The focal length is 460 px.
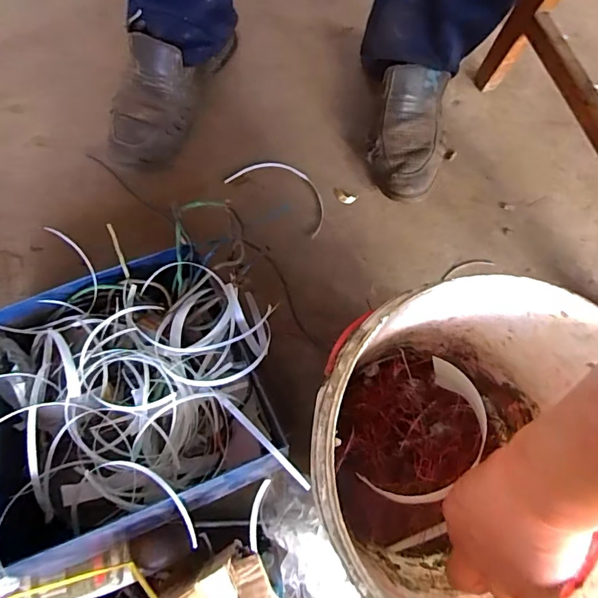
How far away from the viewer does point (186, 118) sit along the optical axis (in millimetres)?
611

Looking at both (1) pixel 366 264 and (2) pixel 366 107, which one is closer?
(1) pixel 366 264

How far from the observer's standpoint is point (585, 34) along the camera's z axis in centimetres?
72.7

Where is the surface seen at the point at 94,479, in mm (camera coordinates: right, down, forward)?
(-176, 155, 396)

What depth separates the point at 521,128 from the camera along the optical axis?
66.1 centimetres

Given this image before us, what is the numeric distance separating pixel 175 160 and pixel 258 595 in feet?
1.65

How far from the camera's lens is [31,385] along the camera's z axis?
445mm

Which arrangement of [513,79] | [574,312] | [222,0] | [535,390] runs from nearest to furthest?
[574,312]
[535,390]
[222,0]
[513,79]

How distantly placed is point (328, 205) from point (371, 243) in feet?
0.26

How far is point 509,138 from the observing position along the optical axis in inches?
25.78

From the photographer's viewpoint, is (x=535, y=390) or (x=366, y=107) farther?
(x=366, y=107)

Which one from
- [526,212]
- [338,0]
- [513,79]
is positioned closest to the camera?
[526,212]

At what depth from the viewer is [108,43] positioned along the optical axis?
713mm

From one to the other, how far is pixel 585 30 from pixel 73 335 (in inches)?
34.03

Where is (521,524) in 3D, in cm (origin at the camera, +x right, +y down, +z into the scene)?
(13.9, 14.1, 28.7)

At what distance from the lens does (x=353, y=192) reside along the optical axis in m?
0.62

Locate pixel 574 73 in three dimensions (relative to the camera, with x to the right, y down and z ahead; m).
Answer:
(0.309, -0.252, 0.516)

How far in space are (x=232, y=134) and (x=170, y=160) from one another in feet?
0.31

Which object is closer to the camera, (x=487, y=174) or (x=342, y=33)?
(x=487, y=174)

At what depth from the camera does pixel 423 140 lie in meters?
0.60

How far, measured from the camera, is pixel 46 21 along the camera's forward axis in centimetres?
70.7

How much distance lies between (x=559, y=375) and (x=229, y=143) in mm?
490

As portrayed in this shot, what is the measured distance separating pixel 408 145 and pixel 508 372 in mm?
313
